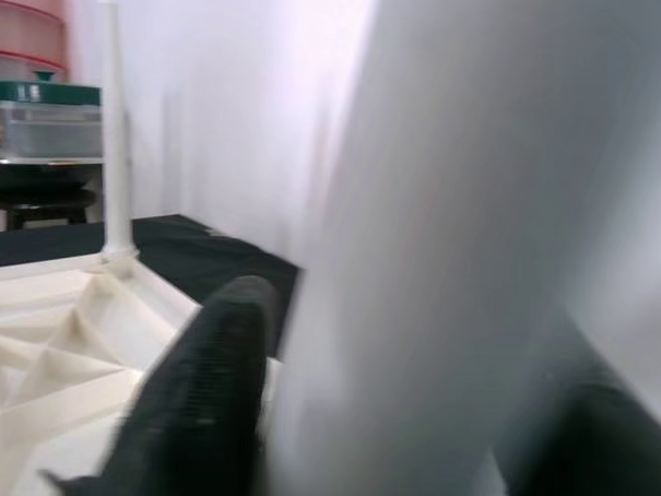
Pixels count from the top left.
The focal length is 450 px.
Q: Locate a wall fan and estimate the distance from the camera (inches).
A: This image doesn't seem to have a wall fan in it.
Q: Point to the stacked plastic containers.
A: 38,113
